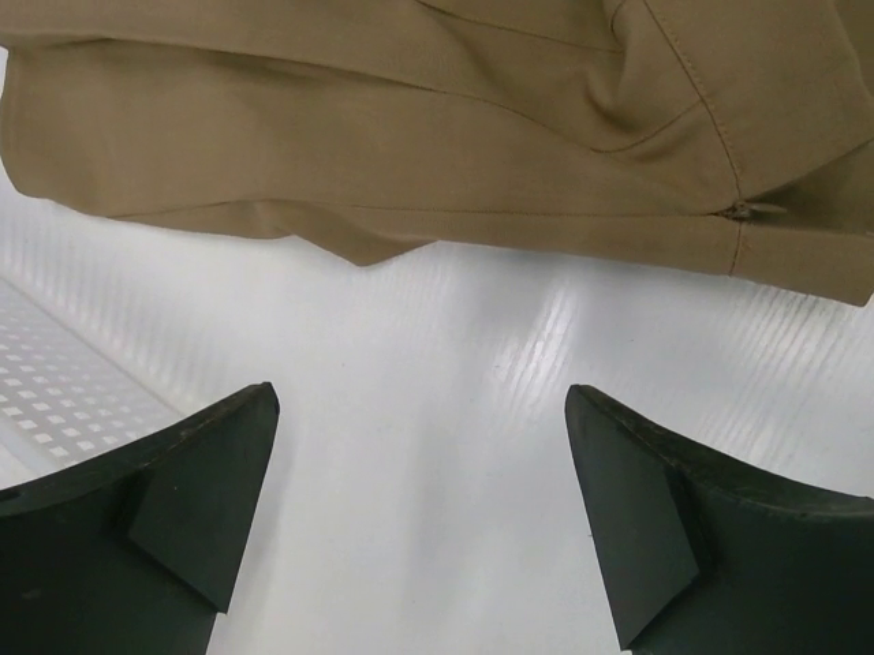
the tan skirt at pixel (x=690, y=135) along-axis distance ahead of gripper (meters):
0.09
the tan skirt at pixel (x=690, y=135) left or right of hand:
right
